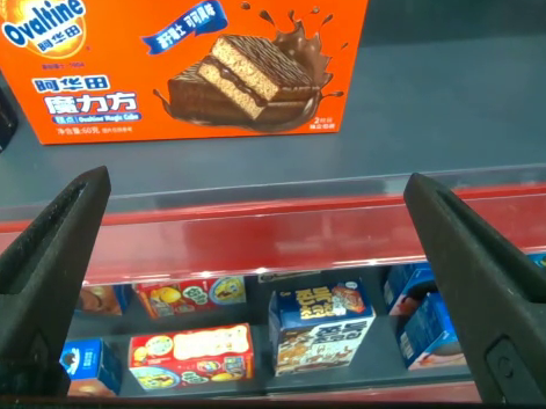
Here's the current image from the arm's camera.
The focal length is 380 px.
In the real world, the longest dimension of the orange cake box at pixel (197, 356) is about 140 mm.
